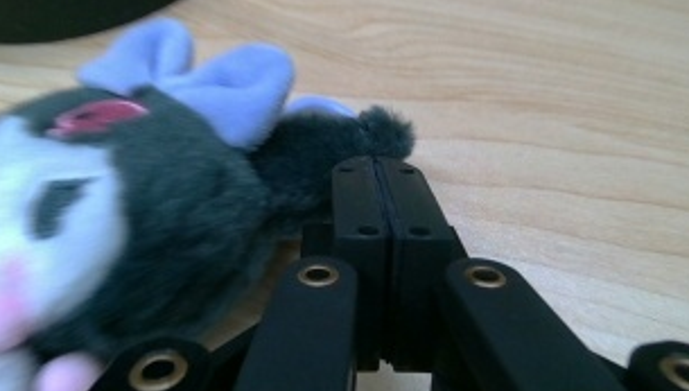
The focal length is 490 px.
Input: Need depth of the spot at <484, 25> from the camera. No need to be exact.
Output: Around 18 cm
Input: As seen in the photo, which lies farther from the camera: the doll at <80, 215> or the spot at <321, 190>?
Output: The spot at <321, 190>
Input: What's the distance from my viewpoint to the spot at <538, 310>? No need to be exact.
Output: Around 6 cm
Input: Give the depth of the spot at <46, 349> relative to the camera. No need to be exact.
Output: Around 8 cm
Input: Measure how far the doll at <80, 215> and the spot at <484, 25> are from each other. No need to be exact.
Output: Around 15 cm
Input: Between the spot at <538, 310> and the spot at <342, 134>, what's the distance? No need to be exact.
Output: Around 6 cm
